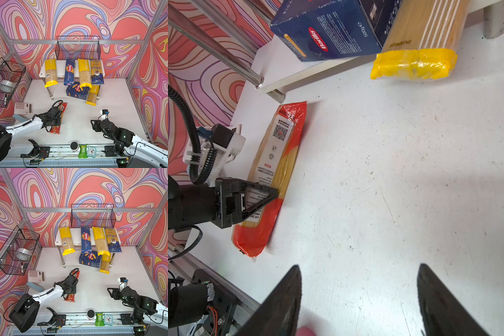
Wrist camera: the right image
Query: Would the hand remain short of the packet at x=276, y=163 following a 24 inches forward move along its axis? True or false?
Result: false
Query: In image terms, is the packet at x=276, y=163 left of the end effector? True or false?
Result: true
